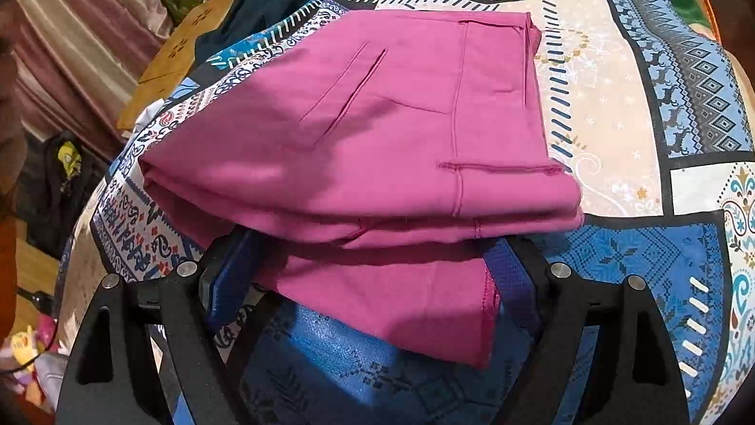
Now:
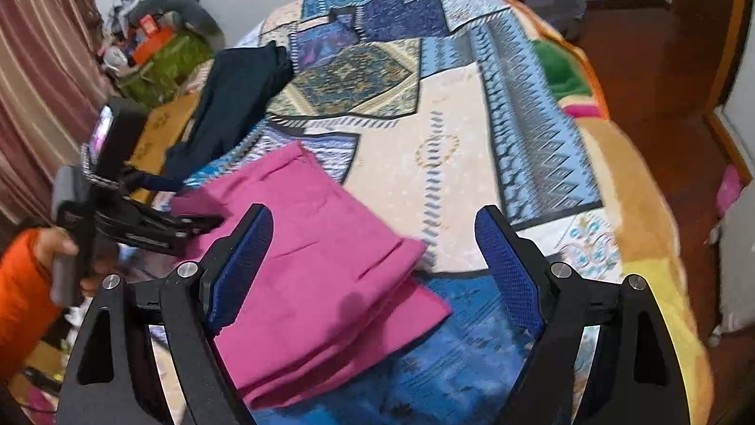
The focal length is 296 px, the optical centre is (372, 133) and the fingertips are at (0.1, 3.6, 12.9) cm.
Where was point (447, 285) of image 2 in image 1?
[595, 238]
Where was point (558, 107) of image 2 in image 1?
[691, 29]
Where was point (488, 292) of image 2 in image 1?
[646, 255]
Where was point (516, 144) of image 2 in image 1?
[664, 53]
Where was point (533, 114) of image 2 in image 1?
[666, 29]
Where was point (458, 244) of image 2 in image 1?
[602, 173]
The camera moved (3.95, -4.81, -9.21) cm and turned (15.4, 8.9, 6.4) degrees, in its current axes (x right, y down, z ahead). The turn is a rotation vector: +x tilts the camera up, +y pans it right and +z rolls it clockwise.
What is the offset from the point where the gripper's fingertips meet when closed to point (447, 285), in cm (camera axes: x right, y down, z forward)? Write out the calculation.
In image 1: (595, 238)
Lens distortion: too large to triangulate
Estimated depth ≈ 19.8 cm
Right of the camera ≈ 5.7 cm
Down from the camera ≈ 11.5 cm
From the fingertips = (right, down, depth) - fingertips = (5.7, 11.5, 19.8) - (0.1, 3.6, 12.9) = (5.6, 7.9, 6.9) cm
Between the fingers? no
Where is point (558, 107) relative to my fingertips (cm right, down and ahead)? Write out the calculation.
In image 1: (691, 29)
Lens distortion: too large to triangulate
Estimated depth ≈ 28.4 cm
Right of the camera ≈ 20.9 cm
Down from the camera ≈ -3.0 cm
From the fingertips = (right, down, depth) - fingertips = (20.9, -3.0, 28.4) - (0.1, 3.6, 12.9) = (20.8, -6.6, 15.5) cm
Between the fingers? no
